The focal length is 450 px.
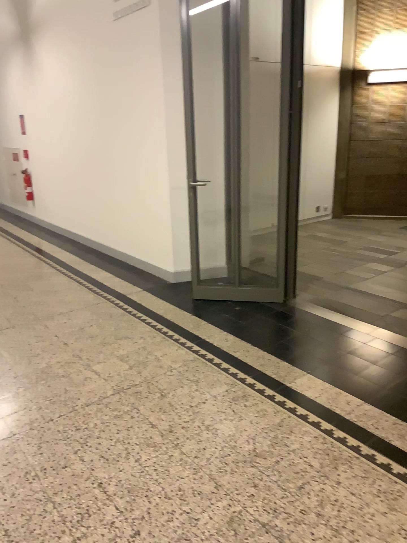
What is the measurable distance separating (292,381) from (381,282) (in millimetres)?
2048

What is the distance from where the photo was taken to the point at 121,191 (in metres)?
4.99

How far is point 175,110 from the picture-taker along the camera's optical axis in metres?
4.03

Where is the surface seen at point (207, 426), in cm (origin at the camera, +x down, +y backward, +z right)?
(83, -234, 3)

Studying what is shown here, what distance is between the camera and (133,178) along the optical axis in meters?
4.74

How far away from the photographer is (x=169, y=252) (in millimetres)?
4504

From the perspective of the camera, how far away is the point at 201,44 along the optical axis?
4.02 meters

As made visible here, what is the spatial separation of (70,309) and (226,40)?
2.74 m

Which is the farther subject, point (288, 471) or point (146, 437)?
point (146, 437)

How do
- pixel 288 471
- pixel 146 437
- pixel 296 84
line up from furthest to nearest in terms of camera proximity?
pixel 296 84, pixel 146 437, pixel 288 471

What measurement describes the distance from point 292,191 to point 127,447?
2.40m

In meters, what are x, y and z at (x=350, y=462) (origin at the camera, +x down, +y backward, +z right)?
(0.90, -2.06, 0.67)

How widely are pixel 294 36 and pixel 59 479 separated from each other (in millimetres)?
3264

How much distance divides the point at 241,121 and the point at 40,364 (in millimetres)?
2332

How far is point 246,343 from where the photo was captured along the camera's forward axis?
127 inches

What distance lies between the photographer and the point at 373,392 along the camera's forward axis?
2.58 m

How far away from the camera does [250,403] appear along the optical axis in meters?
2.53

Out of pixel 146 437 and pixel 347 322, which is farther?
pixel 347 322

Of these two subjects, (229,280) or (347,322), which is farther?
(229,280)

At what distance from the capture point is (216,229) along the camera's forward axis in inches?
175

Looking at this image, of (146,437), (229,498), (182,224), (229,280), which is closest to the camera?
(229,498)

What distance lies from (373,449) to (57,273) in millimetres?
3727

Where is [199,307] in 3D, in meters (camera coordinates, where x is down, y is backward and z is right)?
(0.36, -3.88, -0.03)
